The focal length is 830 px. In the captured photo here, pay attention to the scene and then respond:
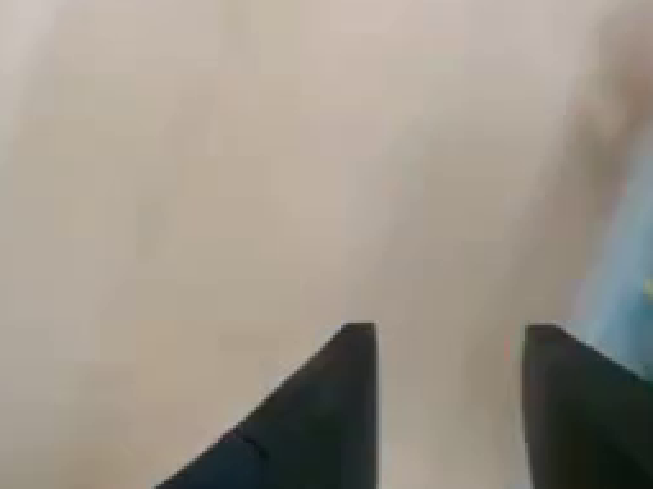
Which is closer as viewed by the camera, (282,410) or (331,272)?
(282,410)

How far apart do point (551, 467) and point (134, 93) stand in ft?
0.546

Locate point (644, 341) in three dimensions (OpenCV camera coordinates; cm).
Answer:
(8.1, 2.5, 20.9)

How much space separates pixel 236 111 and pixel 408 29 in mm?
50

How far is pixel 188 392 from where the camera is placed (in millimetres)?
224

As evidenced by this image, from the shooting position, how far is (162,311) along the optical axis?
0.736ft

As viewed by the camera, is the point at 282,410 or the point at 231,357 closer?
the point at 282,410

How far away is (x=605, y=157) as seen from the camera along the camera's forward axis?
0.694 ft

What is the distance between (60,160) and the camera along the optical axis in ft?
0.742

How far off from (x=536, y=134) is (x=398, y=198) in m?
0.039

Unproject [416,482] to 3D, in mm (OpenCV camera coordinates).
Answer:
(24, 62, 219)

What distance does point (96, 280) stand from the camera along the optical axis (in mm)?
226

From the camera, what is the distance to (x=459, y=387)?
217 millimetres

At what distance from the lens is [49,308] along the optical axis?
8.96 inches

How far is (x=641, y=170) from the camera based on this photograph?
8.27 inches

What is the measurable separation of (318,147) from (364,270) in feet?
0.113

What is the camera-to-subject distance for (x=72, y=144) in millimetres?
226

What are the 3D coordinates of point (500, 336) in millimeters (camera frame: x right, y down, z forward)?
(45, 24, 215)

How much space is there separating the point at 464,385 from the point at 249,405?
0.057 metres

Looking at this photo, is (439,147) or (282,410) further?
(439,147)

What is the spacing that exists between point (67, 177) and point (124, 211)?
0.018m
